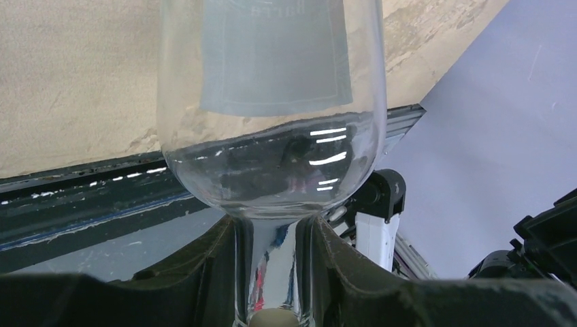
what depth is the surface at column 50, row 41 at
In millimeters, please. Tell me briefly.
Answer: The z-distance from the camera to the surface at column 50, row 41 is 165 mm.
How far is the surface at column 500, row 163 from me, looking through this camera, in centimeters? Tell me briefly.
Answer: The z-distance from the camera to the surface at column 500, row 163 is 58.5 cm.
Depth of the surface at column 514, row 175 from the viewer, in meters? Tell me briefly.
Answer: In camera coordinates, the surface at column 514, row 175 has a depth of 0.571 m.
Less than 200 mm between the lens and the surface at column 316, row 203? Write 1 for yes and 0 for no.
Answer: 1
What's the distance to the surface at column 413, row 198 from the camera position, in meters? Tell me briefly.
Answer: From the lens, the surface at column 413, row 198 is about 0.742 m away.
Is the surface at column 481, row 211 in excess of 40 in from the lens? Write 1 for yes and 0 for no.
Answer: 0
